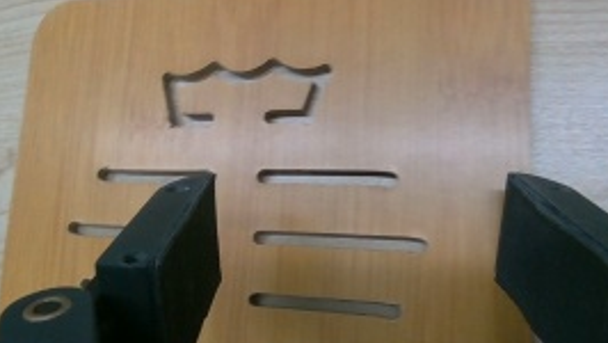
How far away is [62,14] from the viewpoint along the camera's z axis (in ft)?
0.512

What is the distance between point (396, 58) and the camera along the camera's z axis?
4.81 inches

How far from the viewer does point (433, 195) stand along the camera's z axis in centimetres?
11.4

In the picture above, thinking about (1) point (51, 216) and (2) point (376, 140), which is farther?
(1) point (51, 216)

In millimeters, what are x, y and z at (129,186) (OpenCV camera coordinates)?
(-49, 4, 140)

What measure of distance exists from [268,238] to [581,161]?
0.245 ft

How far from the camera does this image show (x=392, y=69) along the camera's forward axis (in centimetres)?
12.2

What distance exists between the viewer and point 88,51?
0.496 feet

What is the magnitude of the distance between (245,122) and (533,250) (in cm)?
7.9

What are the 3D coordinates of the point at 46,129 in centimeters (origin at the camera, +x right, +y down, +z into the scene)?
(-7.7, -1.3, 15.1)

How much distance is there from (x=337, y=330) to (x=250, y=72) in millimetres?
70

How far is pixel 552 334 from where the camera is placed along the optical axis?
74 millimetres

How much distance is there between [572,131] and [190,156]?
0.308ft

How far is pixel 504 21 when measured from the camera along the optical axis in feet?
0.378

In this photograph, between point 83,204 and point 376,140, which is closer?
point 376,140

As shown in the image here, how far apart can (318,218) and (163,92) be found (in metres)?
0.058

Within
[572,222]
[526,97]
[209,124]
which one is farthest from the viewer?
[209,124]

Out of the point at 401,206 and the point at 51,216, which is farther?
the point at 51,216

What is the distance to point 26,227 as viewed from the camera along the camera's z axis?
0.147m

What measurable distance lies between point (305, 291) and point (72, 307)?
0.208ft

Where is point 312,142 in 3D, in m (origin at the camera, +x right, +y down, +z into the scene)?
(0.002, -0.007, 0.125)

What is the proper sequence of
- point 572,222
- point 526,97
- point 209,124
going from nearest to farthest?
point 572,222 < point 526,97 < point 209,124

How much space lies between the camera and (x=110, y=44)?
149 mm
